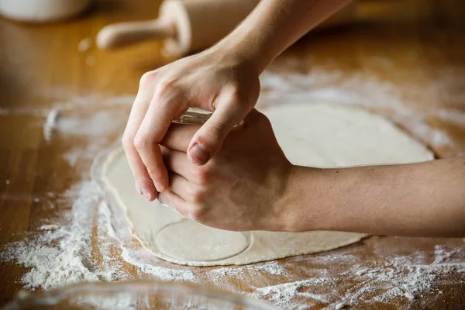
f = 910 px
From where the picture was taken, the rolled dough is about 0.914 metres away.
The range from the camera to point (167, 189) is 0.737 metres.
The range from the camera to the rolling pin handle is 1.022 metres.
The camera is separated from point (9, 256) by 0.764 metres.
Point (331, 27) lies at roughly 1.147 metres from the camera.
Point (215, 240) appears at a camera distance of 0.787 metres.
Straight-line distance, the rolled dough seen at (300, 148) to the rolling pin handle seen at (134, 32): 0.245 metres.
